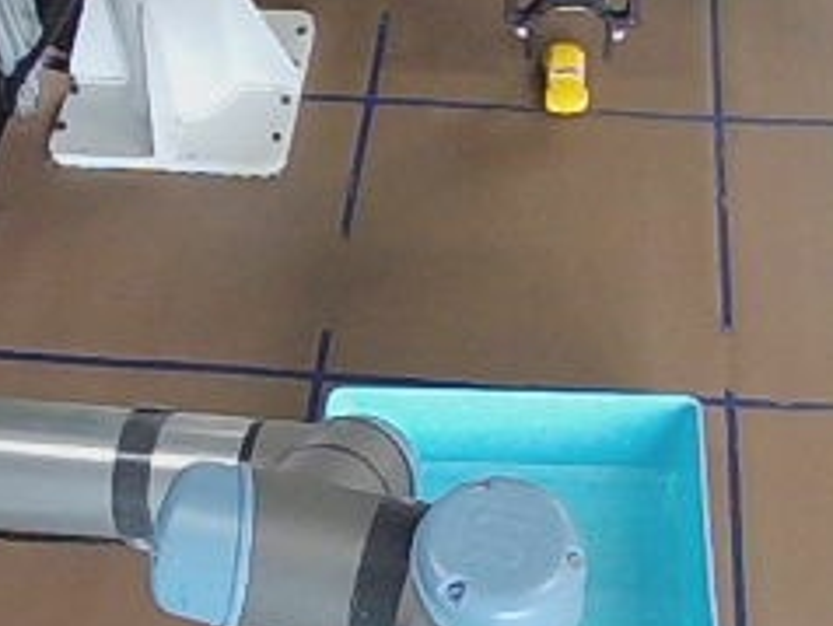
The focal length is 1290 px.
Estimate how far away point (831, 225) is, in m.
1.38
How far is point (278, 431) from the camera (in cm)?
71.0
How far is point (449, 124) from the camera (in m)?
1.46
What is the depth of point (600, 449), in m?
1.18
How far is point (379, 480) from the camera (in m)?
0.66
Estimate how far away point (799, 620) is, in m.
1.11
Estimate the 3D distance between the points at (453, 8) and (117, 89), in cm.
41.5
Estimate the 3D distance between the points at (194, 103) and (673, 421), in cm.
67.0
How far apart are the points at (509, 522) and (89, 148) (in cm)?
102.9
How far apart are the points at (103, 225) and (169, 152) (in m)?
0.11
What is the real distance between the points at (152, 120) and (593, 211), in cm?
49.3
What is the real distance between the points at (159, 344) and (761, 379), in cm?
59.2
